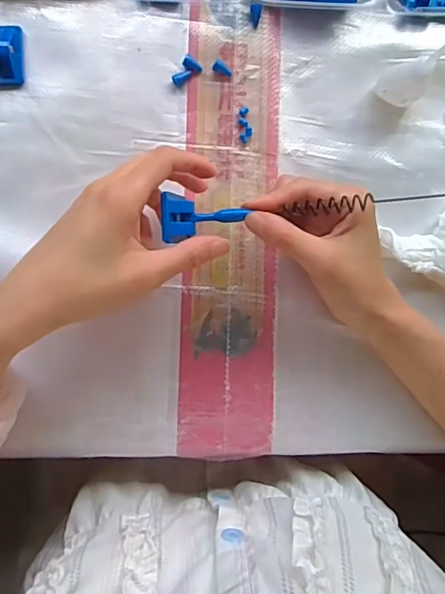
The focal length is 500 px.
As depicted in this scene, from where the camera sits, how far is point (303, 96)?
398mm

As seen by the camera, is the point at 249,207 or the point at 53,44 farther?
the point at 53,44

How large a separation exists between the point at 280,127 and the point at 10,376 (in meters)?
0.274

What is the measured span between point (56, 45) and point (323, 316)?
0.985ft

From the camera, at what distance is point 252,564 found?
0.321 metres

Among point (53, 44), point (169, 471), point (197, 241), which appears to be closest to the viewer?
point (197, 241)

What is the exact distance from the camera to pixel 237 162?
1.296ft

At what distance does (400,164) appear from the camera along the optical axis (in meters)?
0.406

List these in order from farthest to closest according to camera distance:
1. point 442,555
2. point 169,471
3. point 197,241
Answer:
point 442,555, point 169,471, point 197,241

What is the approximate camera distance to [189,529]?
385 millimetres

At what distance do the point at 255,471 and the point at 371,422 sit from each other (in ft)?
0.412

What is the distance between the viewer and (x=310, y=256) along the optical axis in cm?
32.7

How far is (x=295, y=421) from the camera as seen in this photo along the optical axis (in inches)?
16.17

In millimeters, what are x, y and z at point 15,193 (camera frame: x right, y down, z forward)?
(-158, -80, 392)

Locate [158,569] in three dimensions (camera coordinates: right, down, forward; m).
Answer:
(-0.040, 0.172, 0.341)

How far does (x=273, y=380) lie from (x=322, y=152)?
0.188 meters

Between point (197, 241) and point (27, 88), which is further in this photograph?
point (27, 88)

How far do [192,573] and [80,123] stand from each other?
32.8 centimetres

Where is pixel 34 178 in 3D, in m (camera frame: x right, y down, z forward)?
(-0.144, -0.092, 0.392)

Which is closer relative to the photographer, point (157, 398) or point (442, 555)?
point (157, 398)

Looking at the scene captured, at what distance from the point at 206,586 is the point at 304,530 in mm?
77

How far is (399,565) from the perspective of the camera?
32.7cm

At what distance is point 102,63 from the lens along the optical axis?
389 mm
